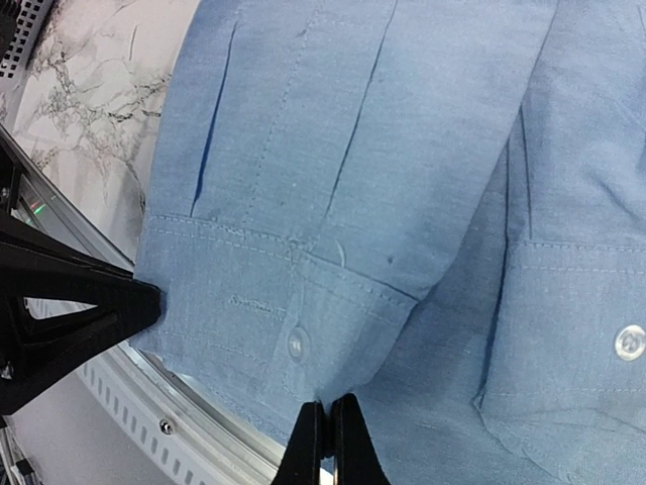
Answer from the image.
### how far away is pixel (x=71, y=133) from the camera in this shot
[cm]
21.5 cm

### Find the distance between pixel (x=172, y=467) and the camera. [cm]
17.7 cm

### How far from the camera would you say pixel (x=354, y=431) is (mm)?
75 mm

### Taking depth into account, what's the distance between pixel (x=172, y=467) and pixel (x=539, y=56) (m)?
0.278 m

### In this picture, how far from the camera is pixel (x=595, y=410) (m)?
0.079 m

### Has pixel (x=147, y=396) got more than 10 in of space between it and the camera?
No

